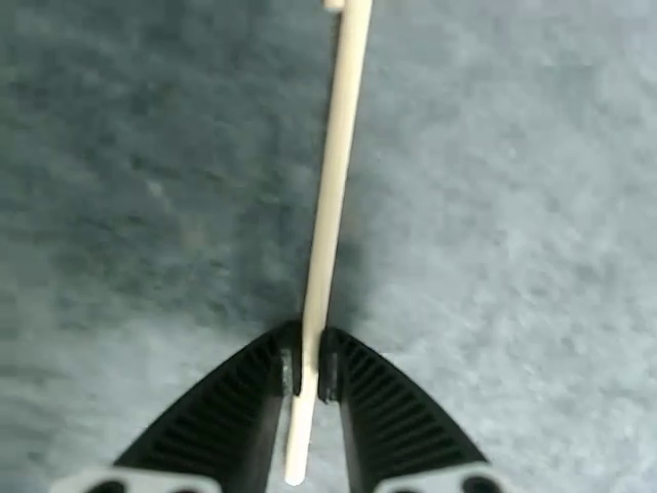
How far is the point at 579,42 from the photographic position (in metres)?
0.104

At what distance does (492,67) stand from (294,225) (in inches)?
2.27

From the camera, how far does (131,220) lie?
10.7 centimetres

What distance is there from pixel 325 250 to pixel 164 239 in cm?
3.8

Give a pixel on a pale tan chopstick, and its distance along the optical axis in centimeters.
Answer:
(331, 185), 10.6 centimeters

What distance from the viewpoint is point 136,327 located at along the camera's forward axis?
0.115 m

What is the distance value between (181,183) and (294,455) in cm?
7.7

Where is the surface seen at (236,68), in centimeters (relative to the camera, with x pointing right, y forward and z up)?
(-2.3, 10.0, 3.8)

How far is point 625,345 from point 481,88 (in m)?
0.080

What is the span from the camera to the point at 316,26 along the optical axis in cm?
9.9

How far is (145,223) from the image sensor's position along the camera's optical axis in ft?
0.353

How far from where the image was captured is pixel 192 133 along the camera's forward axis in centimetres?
10.3

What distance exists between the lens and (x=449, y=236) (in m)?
0.114

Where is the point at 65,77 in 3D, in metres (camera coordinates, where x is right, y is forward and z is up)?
(-0.059, 0.098, 0.036)

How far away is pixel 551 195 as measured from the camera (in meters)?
0.113
